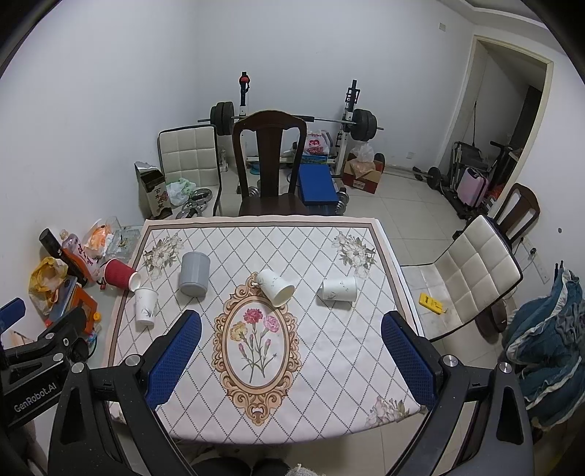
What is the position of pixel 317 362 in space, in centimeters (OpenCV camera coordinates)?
(6.6, 27.3, 49.3)

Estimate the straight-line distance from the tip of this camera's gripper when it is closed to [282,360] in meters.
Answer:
0.430

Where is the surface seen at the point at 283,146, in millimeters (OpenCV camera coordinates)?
(-65, -1063, 2169)

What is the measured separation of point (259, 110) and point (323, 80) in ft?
2.335

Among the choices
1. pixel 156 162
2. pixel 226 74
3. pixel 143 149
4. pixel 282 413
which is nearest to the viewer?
pixel 282 413

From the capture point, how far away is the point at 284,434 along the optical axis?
1.224ft

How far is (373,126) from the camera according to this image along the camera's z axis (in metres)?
1.741

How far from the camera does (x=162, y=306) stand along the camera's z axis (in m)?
0.549

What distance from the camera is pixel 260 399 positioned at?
16.80 inches

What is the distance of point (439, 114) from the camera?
196.3 cm

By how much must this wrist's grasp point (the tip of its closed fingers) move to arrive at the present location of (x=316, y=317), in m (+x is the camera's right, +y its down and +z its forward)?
(0.067, 0.143, 0.443)

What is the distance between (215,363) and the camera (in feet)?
1.542

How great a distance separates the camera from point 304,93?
1849 mm

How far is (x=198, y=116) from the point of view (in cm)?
187.0

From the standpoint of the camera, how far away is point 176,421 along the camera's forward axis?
0.357m

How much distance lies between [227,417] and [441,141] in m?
3.389

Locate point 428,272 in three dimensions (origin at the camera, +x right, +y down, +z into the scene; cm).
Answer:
(76.0, 13.1, 106.8)

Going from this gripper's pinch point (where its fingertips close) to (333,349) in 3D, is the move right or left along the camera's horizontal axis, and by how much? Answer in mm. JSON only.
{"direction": "right", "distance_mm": 107}

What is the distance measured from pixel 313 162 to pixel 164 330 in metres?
1.942

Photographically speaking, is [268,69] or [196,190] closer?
[196,190]

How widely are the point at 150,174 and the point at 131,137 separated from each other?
0.837 feet

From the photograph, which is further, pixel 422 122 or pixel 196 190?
pixel 422 122

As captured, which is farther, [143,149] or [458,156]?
[458,156]

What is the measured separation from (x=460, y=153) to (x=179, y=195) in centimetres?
312.0

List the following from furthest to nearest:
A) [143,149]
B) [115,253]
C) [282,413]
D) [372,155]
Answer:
[372,155], [143,149], [115,253], [282,413]

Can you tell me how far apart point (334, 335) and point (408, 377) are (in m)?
0.494

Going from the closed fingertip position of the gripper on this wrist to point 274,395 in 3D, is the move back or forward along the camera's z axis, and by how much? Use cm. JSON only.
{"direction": "forward", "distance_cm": 30.5}
